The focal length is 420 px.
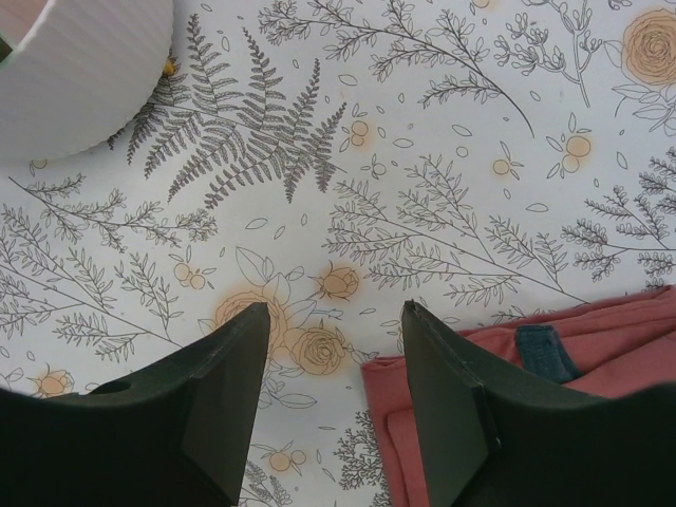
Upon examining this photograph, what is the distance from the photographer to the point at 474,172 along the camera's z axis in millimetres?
221

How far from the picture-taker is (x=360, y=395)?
0.228 metres

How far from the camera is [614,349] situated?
0.201 m

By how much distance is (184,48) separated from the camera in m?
0.224

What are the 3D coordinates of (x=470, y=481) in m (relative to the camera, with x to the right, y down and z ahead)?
(0.023, 0.039, 0.072)

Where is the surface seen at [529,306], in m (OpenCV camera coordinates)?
(0.103, 0.026, 0.223)

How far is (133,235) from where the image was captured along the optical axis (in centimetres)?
22.9

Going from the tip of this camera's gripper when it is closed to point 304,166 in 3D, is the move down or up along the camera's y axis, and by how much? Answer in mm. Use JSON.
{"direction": "up", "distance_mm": 69}

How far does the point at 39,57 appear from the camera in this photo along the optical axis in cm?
13.8

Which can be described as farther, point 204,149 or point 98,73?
point 204,149

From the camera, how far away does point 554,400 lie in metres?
0.065

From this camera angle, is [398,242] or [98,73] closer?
[98,73]

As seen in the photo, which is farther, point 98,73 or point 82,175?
point 82,175

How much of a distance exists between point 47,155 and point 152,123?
5.5 cm

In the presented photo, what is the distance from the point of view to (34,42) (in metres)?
0.133

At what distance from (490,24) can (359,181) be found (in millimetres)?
108

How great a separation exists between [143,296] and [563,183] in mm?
237

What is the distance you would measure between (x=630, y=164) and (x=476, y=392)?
0.210m

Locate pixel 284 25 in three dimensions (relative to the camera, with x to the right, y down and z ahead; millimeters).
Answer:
(-29, -125, 222)

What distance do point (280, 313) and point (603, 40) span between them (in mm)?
225

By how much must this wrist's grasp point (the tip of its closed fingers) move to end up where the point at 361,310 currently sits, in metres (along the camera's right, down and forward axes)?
(0.014, 0.009, 0.077)

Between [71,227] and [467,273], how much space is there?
0.724 ft

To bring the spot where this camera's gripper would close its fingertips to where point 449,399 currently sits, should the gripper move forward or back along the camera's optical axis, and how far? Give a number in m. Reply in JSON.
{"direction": "back", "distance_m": 0.064}

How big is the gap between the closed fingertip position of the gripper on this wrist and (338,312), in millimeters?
78

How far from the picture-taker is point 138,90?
19.3cm
